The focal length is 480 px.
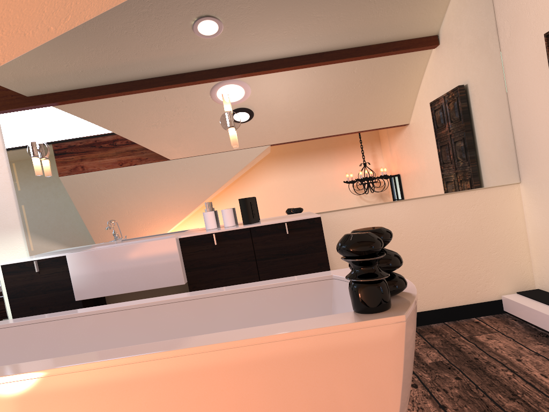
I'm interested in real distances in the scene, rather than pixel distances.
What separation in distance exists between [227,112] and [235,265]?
38.0 inches

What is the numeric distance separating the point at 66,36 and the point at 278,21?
1358 mm

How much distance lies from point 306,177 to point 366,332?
1.99m

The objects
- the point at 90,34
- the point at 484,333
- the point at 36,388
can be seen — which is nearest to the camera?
the point at 36,388

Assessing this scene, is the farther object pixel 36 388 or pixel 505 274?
pixel 505 274

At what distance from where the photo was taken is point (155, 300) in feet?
6.17

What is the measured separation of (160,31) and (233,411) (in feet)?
8.53

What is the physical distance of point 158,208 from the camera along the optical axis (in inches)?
121

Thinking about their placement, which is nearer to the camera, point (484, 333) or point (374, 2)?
point (484, 333)

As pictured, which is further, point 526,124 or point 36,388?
point 526,124

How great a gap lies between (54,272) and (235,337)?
1.93 metres

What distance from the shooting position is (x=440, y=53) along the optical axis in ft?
10.0

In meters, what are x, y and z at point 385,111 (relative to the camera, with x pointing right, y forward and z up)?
(0.72, 3.06, 0.73)

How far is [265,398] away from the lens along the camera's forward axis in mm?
1175

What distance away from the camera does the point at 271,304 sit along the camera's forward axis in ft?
6.07

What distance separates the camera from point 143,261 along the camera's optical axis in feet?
8.68

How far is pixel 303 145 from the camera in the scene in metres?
3.06

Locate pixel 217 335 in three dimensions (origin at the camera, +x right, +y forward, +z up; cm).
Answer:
(-15, 123, -28)

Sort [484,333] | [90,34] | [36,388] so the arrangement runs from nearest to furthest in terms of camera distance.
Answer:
[36,388]
[484,333]
[90,34]

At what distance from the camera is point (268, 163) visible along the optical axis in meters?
3.06

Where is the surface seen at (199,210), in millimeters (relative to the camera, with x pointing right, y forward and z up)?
(-487, 3069, 93)

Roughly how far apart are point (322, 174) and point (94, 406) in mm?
2185

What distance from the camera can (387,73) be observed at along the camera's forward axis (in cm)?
306
